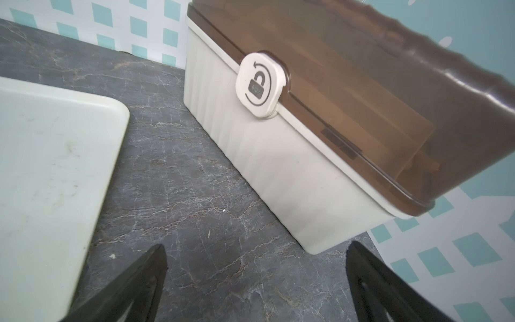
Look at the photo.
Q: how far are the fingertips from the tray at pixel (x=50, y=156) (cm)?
24.0 centimeters away.
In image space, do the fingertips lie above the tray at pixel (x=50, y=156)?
No.
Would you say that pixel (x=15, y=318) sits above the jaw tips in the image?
No.
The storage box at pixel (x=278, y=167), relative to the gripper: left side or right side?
I'd say right.
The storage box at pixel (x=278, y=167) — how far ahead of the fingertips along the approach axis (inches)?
It's 4.4 inches.
